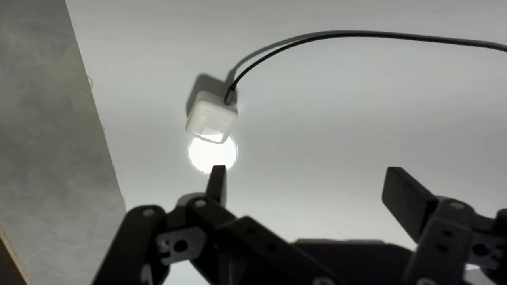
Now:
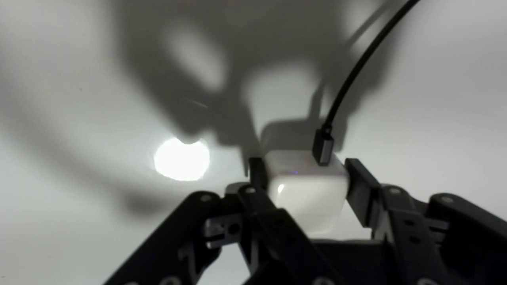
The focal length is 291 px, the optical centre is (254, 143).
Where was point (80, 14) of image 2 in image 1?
[179, 50]
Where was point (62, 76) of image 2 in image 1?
[168, 74]
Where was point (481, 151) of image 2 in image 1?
[388, 130]
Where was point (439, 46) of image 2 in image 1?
[348, 69]
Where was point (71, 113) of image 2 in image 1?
[169, 91]
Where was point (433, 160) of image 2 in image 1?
[357, 133]
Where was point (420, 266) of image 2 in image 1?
on the gripper
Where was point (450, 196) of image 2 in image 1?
on the gripper
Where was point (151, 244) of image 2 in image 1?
on the gripper
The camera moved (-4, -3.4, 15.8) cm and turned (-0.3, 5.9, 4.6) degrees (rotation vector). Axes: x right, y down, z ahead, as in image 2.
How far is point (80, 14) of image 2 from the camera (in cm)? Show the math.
Same point in image 1: (179, 50)
Lens distortion: small
With the camera's turn undone = (179, 50) rotated by (0.3, -5.9, -4.6) degrees = (138, 53)
Shift in x = 138 - 80 = 58 px
Pixels from centre = 138 - 254 = -116 px
Depth = (focal length * move right - pixels from centre * move ahead) / shift = (291 * (-4) - (-116) * 15.8) / 58 = (-1164 - (-1832.8)) / 58 = 668.8 / 58 = 11.5 cm
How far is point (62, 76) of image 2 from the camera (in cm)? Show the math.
Same point in image 1: (168, 74)
Lens distortion: small
With the camera's turn undone = (168, 74) rotated by (0.3, -5.9, -4.6) degrees = (129, 78)
Shift in x = 129 - 62 = 67 px
Pixels from centre = 129 - 254 = -125 px
Depth = (focal length * move right - pixels from centre * move ahead) / shift = (291 * (-4) - (-125) * 15.8) / 67 = (-1164 - (-1975)) / 67 = 811 / 67 = 12.1 cm
